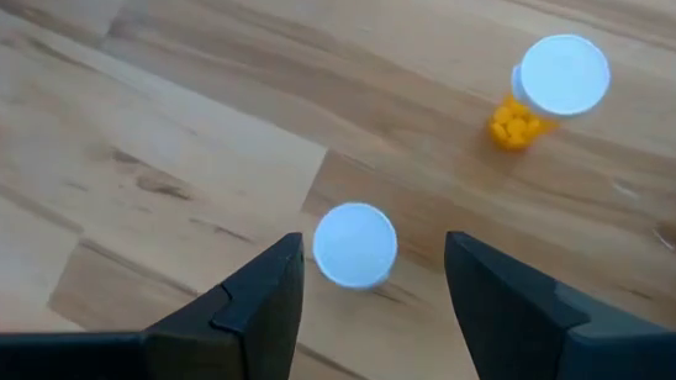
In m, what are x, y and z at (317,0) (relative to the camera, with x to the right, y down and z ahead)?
(-0.011, -0.101, 0.210)

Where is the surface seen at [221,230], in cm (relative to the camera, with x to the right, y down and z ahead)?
(-5.8, 2.0, 20.2)

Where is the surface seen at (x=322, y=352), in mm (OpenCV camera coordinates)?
(-7, 77, 191)

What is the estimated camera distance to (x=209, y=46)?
0.214 metres

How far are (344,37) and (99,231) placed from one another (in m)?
0.163

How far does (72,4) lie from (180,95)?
0.295 feet

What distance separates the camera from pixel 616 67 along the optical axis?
189mm

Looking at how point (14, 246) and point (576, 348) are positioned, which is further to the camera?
point (14, 246)

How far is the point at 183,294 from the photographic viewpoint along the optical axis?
0.659 ft

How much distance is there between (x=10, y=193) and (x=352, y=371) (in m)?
0.204

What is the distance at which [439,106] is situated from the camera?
7.73 inches

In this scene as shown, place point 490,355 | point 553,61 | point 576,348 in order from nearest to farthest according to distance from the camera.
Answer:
point 576,348, point 490,355, point 553,61

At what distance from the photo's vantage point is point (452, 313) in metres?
0.186

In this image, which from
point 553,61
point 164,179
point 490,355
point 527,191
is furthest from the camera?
point 164,179

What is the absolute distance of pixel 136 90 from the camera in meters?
0.216

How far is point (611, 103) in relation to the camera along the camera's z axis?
0.187 meters

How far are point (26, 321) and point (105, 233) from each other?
6.0 cm

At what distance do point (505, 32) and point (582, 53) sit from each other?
0.266 ft

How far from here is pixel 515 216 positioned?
7.37 inches

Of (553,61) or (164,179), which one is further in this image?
(164,179)

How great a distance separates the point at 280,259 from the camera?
8.6cm

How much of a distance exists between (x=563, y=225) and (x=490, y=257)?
0.120m

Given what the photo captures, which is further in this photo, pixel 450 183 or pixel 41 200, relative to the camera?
pixel 41 200
